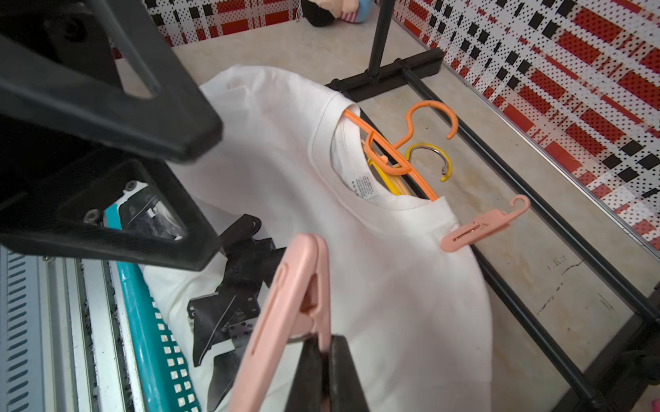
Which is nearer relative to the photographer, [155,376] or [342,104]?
[155,376]

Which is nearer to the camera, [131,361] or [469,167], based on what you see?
[131,361]

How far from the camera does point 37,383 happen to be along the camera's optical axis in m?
0.267

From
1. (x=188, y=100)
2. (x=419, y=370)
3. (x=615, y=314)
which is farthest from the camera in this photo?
(x=615, y=314)

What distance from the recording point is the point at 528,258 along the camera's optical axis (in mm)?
410

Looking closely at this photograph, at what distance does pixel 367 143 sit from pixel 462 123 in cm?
29.6

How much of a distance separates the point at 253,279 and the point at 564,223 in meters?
0.462

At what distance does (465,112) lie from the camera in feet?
1.850

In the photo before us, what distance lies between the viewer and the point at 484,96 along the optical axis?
63.1 centimetres

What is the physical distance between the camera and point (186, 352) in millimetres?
199

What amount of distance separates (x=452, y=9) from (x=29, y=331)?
912mm

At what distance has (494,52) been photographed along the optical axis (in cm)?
58.7

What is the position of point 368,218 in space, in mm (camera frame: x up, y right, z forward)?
(-11, 39, 262)

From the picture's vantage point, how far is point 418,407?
0.181 m

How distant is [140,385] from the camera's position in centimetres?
28.2

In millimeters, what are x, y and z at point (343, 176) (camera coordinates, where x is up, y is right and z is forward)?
(31, 15, 300)

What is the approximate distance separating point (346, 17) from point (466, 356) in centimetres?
72.0

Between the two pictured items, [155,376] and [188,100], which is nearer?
[188,100]

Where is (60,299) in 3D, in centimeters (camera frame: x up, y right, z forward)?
(-10.8, -33.3, 30.8)

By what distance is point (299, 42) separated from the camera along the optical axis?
634 mm

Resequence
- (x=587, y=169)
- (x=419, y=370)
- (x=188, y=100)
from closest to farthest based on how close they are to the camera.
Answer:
(x=188, y=100)
(x=419, y=370)
(x=587, y=169)

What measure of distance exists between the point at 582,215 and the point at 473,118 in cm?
24.9
